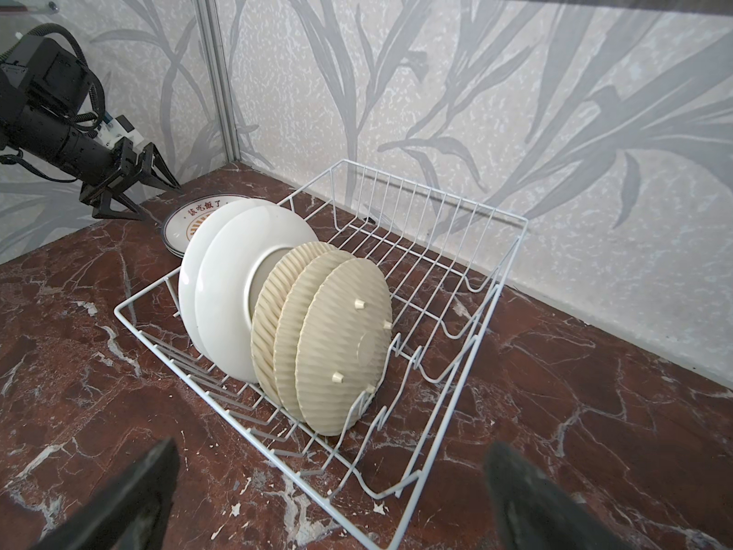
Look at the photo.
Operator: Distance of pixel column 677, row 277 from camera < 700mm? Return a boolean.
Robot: True
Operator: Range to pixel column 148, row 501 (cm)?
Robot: 7.3cm.
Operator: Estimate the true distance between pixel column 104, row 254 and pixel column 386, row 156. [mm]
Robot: 560mm.
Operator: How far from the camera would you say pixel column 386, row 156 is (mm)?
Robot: 618mm.
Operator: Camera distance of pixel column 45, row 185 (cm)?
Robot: 53.2cm.
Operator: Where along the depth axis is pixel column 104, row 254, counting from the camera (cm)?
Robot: 51.4cm.
